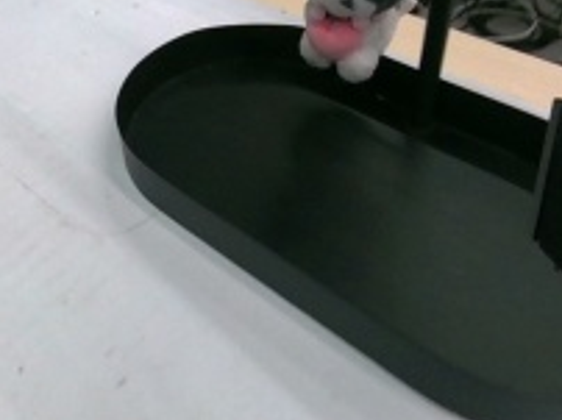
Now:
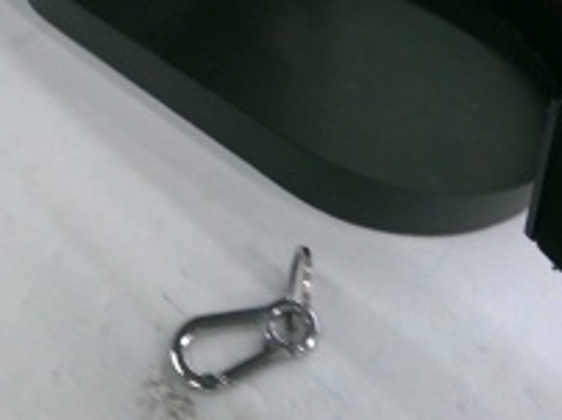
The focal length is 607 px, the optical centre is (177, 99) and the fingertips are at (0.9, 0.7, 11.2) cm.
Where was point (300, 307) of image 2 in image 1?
out of view
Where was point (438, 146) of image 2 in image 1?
[560, 338]
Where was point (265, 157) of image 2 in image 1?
[391, 357]
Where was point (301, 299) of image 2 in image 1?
out of view
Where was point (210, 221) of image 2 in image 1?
out of view
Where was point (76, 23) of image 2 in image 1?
[182, 209]
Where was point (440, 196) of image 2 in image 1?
out of view
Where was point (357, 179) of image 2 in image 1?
[494, 388]
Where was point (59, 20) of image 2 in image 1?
[167, 206]
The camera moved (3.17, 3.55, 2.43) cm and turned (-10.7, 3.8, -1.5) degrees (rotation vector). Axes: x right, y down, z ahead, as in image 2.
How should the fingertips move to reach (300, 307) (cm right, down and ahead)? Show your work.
Same point in image 1: out of view, so can't triangulate
Depth by eye ≈ 20.1 cm
Right of the camera = (x - centre x) · depth / focal length = (300 - 177) · 20.1 / 607 = 4.1 cm
Down from the camera = (y - centre y) · depth / focal length = (307 - 99) · 20.1 / 607 = 6.9 cm
From the fingertips = (right, down, depth) - fingertips = (4.1, 6.9, 20.1) - (0.9, 0.7, 11.2) = (3.2, 6.2, 8.9) cm
Between the fingers? no
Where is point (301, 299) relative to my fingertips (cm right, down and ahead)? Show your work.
Same point in image 1: out of view, so can't triangulate
Depth by eye ≈ 20.3 cm
Right of the camera = (x - centre x) · depth / focal length = (301 - 177) · 20.3 / 607 = 4.1 cm
Down from the camera = (y - centre y) · depth / focal length = (299 - 99) · 20.3 / 607 = 6.7 cm
From the fingertips = (right, down, depth) - fingertips = (4.1, 6.7, 20.3) - (0.9, 0.7, 11.2) = (3.2, 6.0, 9.1) cm
Between the fingers? no
